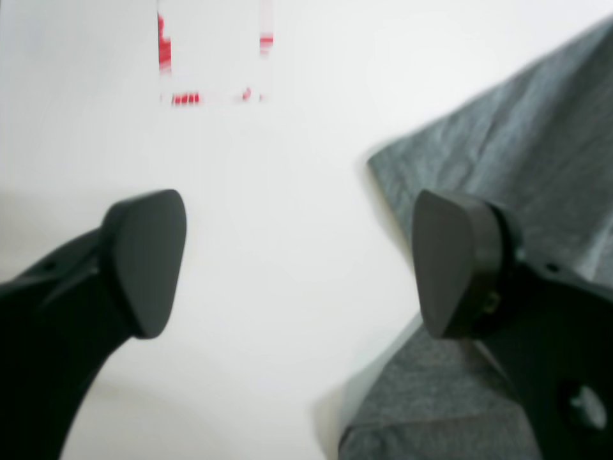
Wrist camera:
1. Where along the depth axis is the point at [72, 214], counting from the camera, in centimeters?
26 cm
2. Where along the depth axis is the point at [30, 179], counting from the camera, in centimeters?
27 cm
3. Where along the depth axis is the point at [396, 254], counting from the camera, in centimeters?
22 cm
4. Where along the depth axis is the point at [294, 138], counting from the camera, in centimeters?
23 cm
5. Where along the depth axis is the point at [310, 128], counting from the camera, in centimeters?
23 cm
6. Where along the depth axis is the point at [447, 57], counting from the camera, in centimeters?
22 cm
